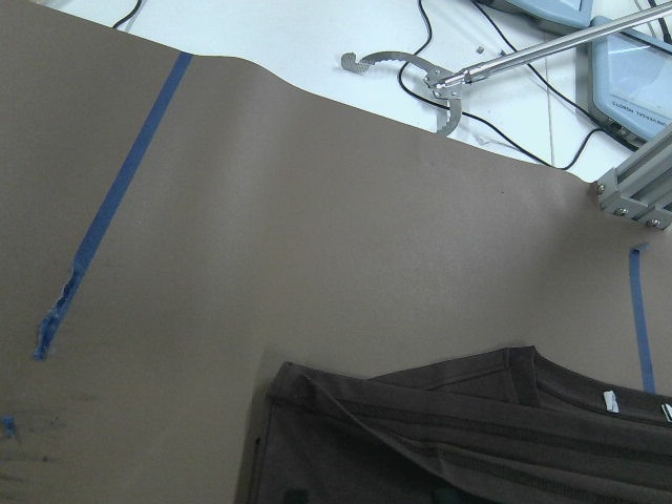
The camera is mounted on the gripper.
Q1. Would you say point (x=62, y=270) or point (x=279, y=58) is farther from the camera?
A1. point (x=279, y=58)

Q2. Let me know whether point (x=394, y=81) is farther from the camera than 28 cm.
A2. Yes

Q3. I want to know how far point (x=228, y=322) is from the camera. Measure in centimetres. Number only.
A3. 30.0

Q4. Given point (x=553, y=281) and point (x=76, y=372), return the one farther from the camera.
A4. point (x=553, y=281)

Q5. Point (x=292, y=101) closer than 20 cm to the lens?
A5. No

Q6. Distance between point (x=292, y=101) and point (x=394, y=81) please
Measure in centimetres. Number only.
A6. 23.6

